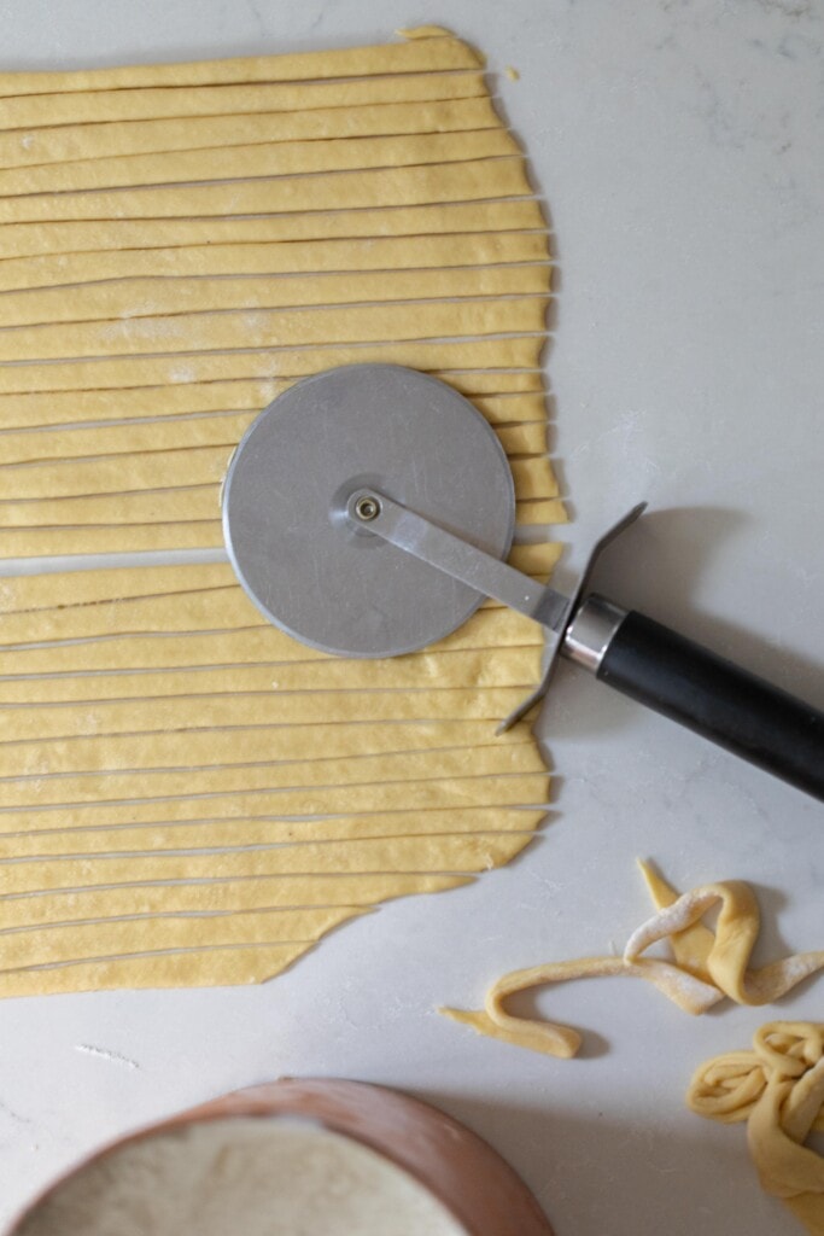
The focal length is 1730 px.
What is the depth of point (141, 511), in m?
0.59
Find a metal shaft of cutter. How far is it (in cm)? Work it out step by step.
Pixel: (459, 559)
Opposite edges: (350, 500), (567, 618)
Size in the image = √((567 − 350)² + (618 − 500)²) = 247 px
Actual size ≈ 8.2 cm
Depth = focal length × actual size / size in the image = 1730 × 8.2 / 247 = 57.4 cm
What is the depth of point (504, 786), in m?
0.59
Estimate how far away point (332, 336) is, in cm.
59.0
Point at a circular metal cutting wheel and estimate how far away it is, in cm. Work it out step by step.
Pixel: (319, 525)
Opposite edges: (290, 634), (434, 379)
Size in the image = √((434 − 290)² + (634 − 379)²) = 293 px
Actual size ≈ 9.9 cm
Depth = focal length × actual size / size in the image = 1730 × 9.9 / 293 = 58.5 cm
